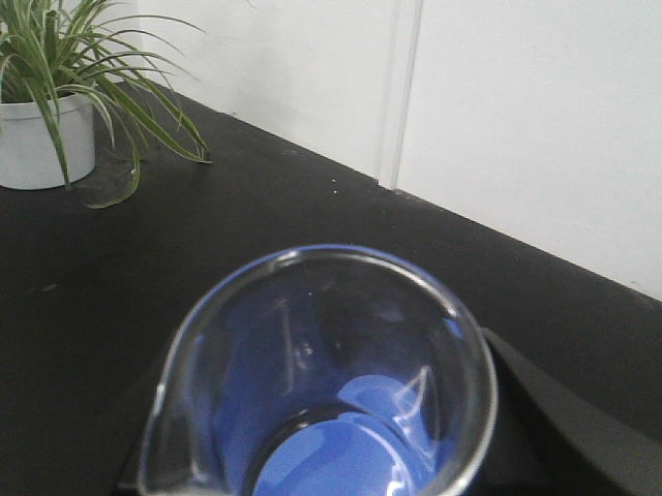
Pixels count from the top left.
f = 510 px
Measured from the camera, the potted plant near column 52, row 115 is 56.3 centimeters away.
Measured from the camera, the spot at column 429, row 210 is 76.1 centimeters away.
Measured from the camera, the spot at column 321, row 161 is 88.6 centimeters away.
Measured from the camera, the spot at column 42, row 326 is 50.5 centimeters away.
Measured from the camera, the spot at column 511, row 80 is 63.6 centimeters away.
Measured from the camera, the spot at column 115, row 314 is 52.6 centimeters away.
